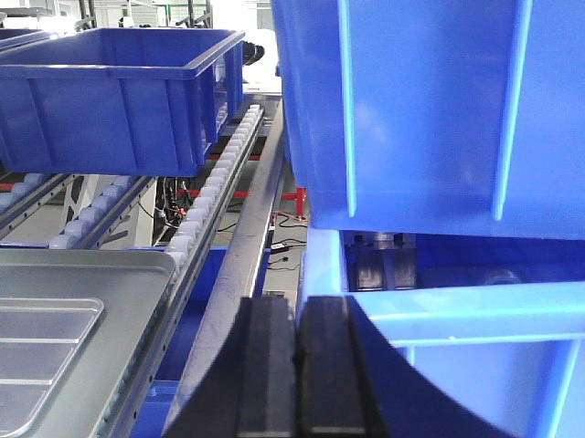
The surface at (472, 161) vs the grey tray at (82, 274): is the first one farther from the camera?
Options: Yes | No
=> No
